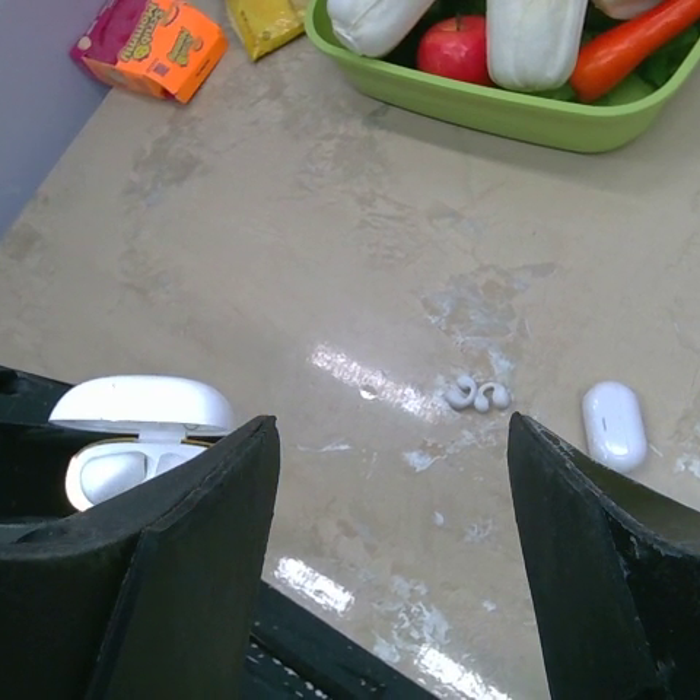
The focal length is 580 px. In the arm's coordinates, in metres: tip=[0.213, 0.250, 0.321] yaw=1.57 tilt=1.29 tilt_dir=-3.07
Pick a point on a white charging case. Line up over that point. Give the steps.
White charging case: pixel (169, 411)
Where the gripper would land: (491, 541)
Offset right in the picture ≈ -0.057 m
Offset up in the picture ≈ 0.005 m
Picture right, in the arm's axes = (cos(yaw), sin(yaw)) = (cos(1.57), sin(1.57)) = (0.001, 1.000)
Picture up, in the arm's axes = (-sin(yaw), cos(yaw)) = (-1.000, 0.001)
Move = offset right · picture right + offset up · picture up = -0.057 · (0.001, 1.000) + 0.005 · (-1.000, 0.001) = (-0.005, -0.057) m
New position = tip + move = (0.213, 0.250) + (-0.005, -0.057) = (0.208, 0.193) m
Distance to move = √((-0.005)² + (-0.057)²) = 0.057 m
Lined up before the move (within 0.02 m)? 0.057 ≥ 0.02, so no
